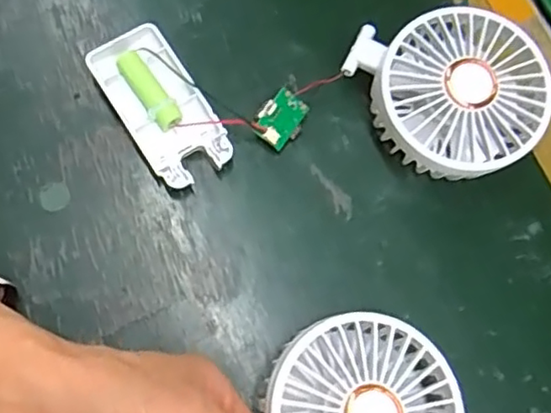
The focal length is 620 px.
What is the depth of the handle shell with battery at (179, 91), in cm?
34.5
